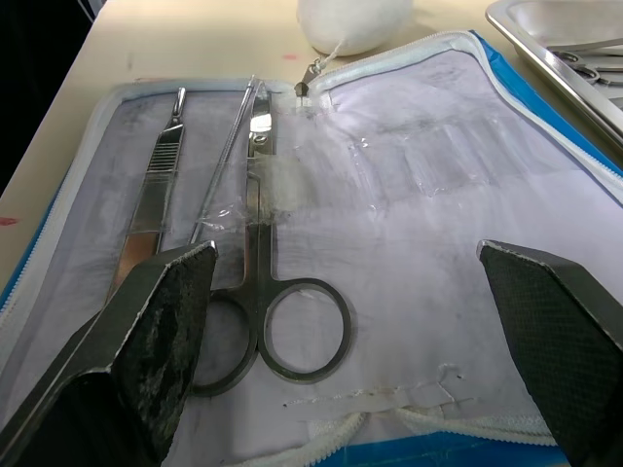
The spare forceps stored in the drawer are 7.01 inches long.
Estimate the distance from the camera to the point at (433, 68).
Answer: around 17.2 centimetres
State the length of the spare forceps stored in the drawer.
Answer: 7.01 inches
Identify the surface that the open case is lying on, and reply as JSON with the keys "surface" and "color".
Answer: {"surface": "table", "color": "cream"}
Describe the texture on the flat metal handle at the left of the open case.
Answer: Horizontal ridges
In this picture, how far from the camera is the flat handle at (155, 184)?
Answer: around 13.1 centimetres
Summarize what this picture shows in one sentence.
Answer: Two dark gripper fingers reach over an open zippered case holding scissors and other slim metal instruments, with a white object and a metal tray nearby.
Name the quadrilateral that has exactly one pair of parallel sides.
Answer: Trapezoid (trapezium)
